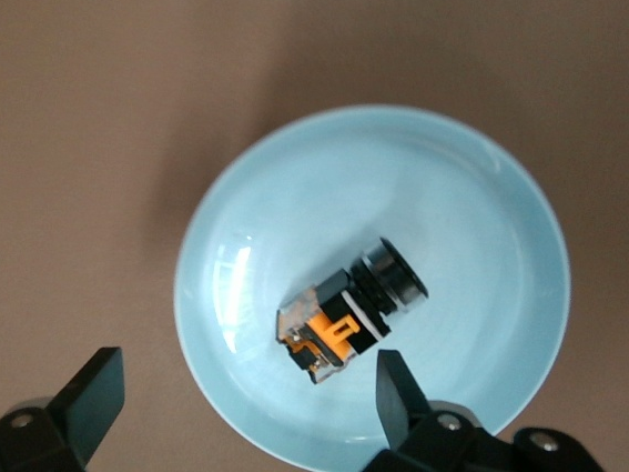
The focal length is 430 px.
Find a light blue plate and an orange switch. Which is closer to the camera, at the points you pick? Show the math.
Light blue plate: pixel (253, 194), depth ≈ 21.2 cm
Orange switch: pixel (352, 311), depth ≈ 18.9 cm
Compare the depths: 18.9 < 21.2
Answer: orange switch
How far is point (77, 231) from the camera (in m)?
0.227
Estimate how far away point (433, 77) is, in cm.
20.9
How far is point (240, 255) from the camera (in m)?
0.220
